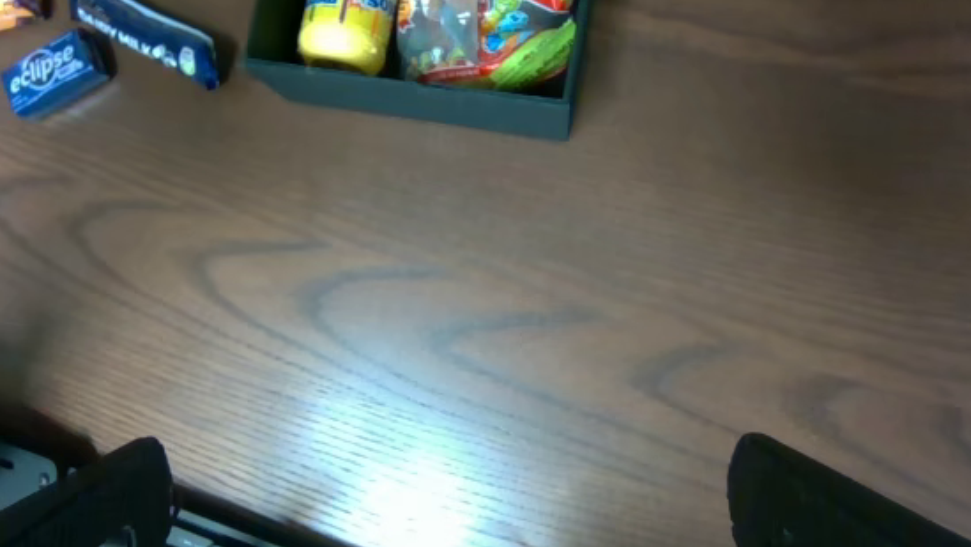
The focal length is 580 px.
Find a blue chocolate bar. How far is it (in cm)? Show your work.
Position in the image: (62, 69)
Edges: (8, 102), (97, 51)
Span in the image = √((97 − 8)² + (102 − 51)²) = 103 px
Physical span ≈ 8.2 cm
Distance = focal length × physical span / span in the image = 580 × 8.2 / 103 = 46.2 cm
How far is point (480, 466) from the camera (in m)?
0.386
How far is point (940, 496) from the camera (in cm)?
33.6
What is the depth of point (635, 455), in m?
0.369
